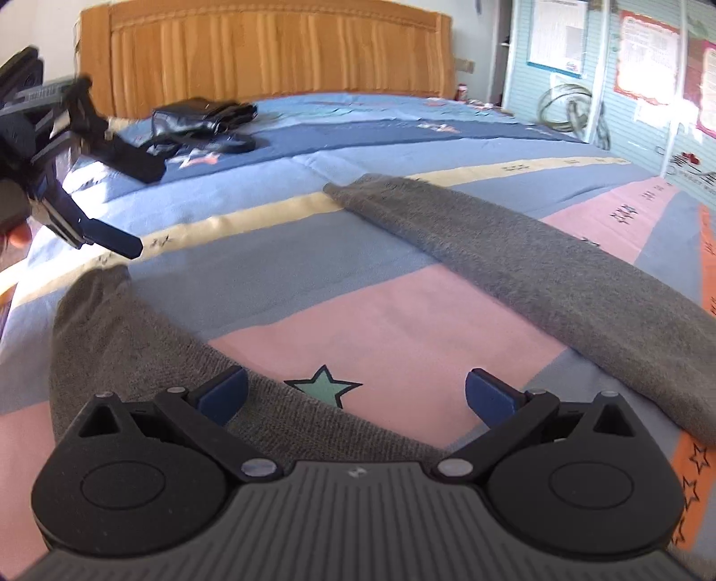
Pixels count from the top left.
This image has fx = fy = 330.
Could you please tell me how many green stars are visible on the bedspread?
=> There is one green star visible on the bedspread.
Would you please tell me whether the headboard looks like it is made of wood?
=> Yes, it looks wooden.
the point at (205, 360) or the point at (492, 29) nearer to camera
=> the point at (205, 360)
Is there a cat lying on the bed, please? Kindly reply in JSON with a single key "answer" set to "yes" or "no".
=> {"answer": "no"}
Of the striped bedspread located at (278, 250) and the wooden headboard located at (269, 54), which has the smaller depth?
=> the striped bedspread
What's the depth of the point at (609, 153) in this frame?
=> 94.7 centimetres
